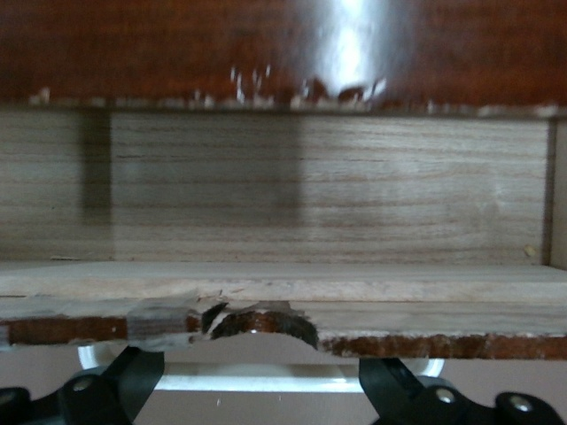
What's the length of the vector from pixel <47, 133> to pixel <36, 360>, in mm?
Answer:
258
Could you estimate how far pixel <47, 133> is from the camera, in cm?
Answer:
14.7
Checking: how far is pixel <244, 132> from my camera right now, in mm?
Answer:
148
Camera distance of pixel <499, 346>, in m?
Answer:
0.089
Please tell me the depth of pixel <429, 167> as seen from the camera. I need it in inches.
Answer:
5.9
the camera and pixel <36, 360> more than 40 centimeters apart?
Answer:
No
